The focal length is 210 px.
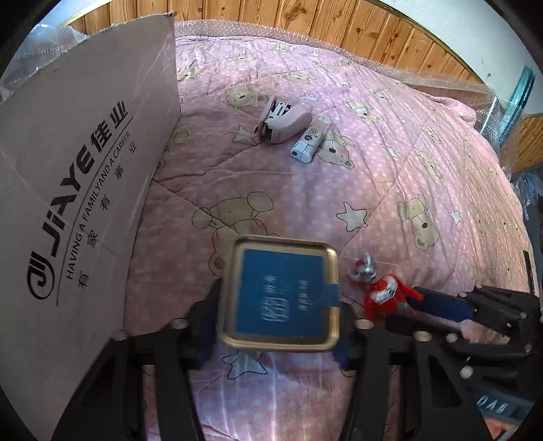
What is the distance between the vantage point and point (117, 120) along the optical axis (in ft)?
0.263

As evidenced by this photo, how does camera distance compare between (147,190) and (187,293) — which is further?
(147,190)

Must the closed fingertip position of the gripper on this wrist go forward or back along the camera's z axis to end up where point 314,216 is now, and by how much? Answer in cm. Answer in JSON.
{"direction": "forward", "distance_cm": 2.5}

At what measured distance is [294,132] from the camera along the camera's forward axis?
0.184m

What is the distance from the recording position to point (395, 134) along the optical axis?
9.59 inches

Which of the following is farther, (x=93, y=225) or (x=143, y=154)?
(x=143, y=154)

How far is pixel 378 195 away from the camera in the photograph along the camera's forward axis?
17.7 centimetres

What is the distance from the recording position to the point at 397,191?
0.185m

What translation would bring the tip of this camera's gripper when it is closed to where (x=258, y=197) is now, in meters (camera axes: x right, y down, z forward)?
(-0.010, -0.059, 0.025)

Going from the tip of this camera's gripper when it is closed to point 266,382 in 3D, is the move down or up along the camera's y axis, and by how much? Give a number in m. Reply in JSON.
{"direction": "down", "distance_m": 0.056}

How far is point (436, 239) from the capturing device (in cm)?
16.7

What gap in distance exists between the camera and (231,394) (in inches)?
3.66

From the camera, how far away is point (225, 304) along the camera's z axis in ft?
0.243

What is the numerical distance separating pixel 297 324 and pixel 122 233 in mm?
112

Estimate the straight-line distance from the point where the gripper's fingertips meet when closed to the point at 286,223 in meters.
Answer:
0.045

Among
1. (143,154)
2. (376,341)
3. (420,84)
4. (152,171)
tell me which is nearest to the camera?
(376,341)

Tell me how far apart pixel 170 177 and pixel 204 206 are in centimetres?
4.3

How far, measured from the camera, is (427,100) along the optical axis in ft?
1.382

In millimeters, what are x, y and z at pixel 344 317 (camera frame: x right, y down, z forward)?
(32, 38, 81)

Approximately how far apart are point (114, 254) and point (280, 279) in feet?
0.316

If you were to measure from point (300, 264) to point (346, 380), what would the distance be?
94mm

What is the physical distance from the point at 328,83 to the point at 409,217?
26.2 centimetres

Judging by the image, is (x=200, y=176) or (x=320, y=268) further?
(x=200, y=176)

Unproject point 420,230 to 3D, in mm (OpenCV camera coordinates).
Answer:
(147, 1, 168)

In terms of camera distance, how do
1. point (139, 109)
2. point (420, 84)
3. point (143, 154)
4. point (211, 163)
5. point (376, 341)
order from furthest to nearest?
point (420, 84) > point (211, 163) > point (143, 154) > point (139, 109) > point (376, 341)

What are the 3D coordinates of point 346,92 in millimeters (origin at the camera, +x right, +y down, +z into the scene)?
(125, -229, 277)

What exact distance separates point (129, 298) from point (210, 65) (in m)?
0.365
